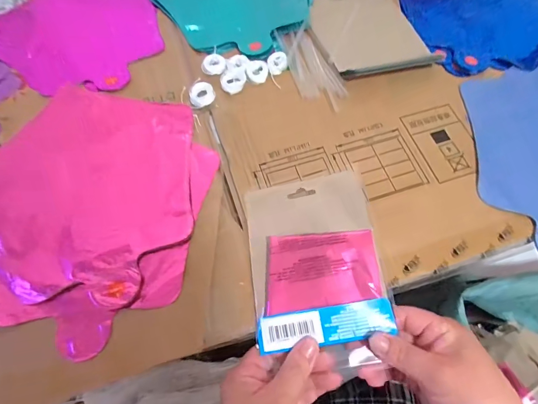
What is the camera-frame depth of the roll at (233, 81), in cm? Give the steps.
Opposite edges: (220, 80), (246, 80)
Actual span parallel to the image plane ≈ 3.2 cm
Apparent span = 246 - 220 = 26 px
Focal length ≈ 340 px
Depth = focal length · actual span / apparent span = 340 · 3.2 / 26 = 41.8 cm
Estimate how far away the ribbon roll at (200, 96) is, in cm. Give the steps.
Opposite edges: (202, 81), (202, 108)
Actual span parallel to the image plane ≈ 3.1 cm
Apparent span = 108 - 81 = 27 px
Depth = focal length · actual span / apparent span = 340 · 3.1 / 27 = 39.0 cm
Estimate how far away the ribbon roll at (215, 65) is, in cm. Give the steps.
Opposite edges: (201, 64), (226, 64)
Actual span parallel to the image plane ≈ 3.1 cm
Apparent span = 226 - 201 = 25 px
Depth = focal length · actual span / apparent span = 340 · 3.1 / 25 = 42.2 cm
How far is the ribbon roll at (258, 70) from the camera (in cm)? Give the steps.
Opposite edges: (257, 60), (257, 84)
Actual span parallel to the image plane ≈ 2.9 cm
Apparent span = 84 - 60 = 24 px
Depth = focal length · actual span / apparent span = 340 · 2.9 / 24 = 41.1 cm
